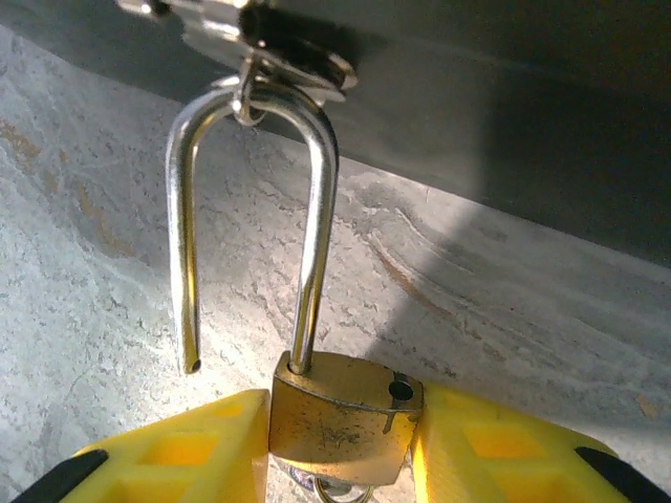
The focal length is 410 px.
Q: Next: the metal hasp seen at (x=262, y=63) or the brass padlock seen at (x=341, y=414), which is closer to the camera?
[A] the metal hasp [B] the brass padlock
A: [A]
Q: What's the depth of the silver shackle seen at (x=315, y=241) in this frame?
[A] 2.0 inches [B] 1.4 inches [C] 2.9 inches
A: [C]
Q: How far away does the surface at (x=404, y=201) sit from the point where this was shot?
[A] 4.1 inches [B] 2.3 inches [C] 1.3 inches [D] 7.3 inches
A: [A]
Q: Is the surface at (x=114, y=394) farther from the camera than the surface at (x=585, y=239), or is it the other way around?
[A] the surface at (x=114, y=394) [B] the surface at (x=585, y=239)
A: [A]
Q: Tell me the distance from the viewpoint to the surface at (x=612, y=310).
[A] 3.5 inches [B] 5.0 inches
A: [A]
